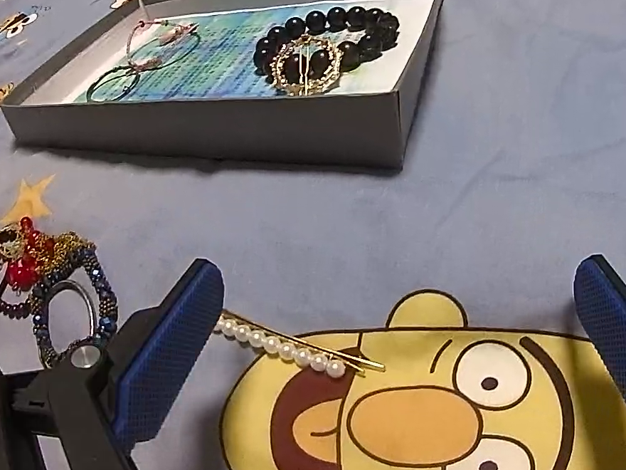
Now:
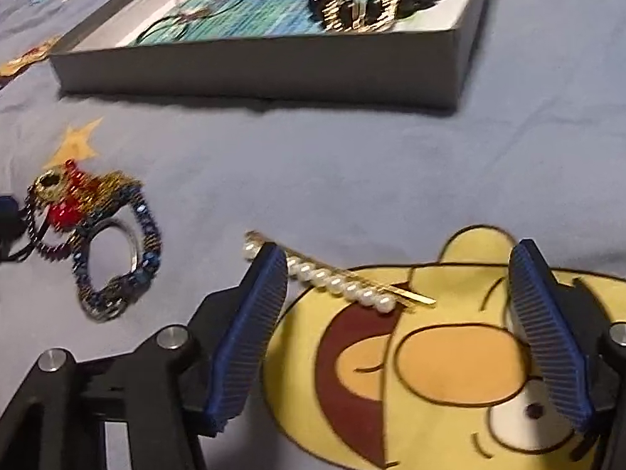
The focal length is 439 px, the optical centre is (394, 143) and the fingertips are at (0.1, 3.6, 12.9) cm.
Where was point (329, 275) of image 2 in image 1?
[280, 341]
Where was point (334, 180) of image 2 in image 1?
[283, 247]
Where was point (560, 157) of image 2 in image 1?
[506, 216]
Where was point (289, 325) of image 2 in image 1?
[244, 390]
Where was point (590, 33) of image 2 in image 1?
[537, 80]
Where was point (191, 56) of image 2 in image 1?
[139, 116]
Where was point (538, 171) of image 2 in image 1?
[483, 232]
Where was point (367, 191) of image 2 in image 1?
[315, 258]
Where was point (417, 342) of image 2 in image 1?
[369, 406]
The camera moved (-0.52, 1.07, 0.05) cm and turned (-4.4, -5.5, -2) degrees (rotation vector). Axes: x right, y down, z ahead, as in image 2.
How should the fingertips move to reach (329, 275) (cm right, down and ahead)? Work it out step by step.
In image 1: (280, 341)
Lens distortion: too large to triangulate
Depth ≈ 13.6 cm
Right of the camera = (x - centre x) * depth / focal length = (329 - 394) * 13.6 / 439 = -2.0 cm
Down from the camera = (y - centre y) * depth / focal length = (275 - 143) * 13.6 / 439 = 4.1 cm
From the fingertips = (right, down, depth) - fingertips = (-2.0, 4.1, 13.6) - (0.1, 3.6, 12.9) = (-2.1, 0.5, 0.7) cm
Between the fingers? maybe
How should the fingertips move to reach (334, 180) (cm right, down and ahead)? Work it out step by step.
In image 1: (283, 247)
Lens distortion: too large to triangulate
Depth ≈ 15.9 cm
Right of the camera = (x - centre x) * depth / focal length = (334 - 394) * 15.9 / 439 = -2.2 cm
Down from the camera = (y - centre y) * depth / focal length = (180 - 143) * 15.9 / 439 = 1.3 cm
From the fingertips = (right, down, depth) - fingertips = (-2.2, 1.3, 15.9) - (0.1, 3.6, 12.9) = (-2.3, -2.3, 3.0) cm
Between the fingers? no
